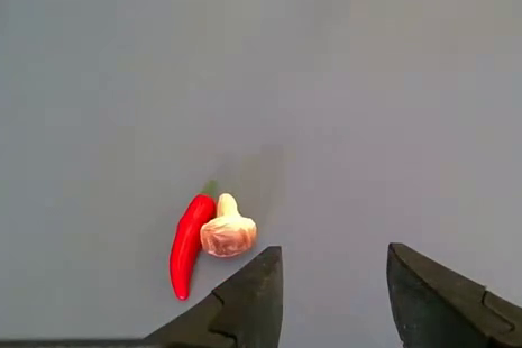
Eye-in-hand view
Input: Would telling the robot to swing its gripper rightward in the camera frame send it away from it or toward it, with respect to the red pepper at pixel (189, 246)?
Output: away from it
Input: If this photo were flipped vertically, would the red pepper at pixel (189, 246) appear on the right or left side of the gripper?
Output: left
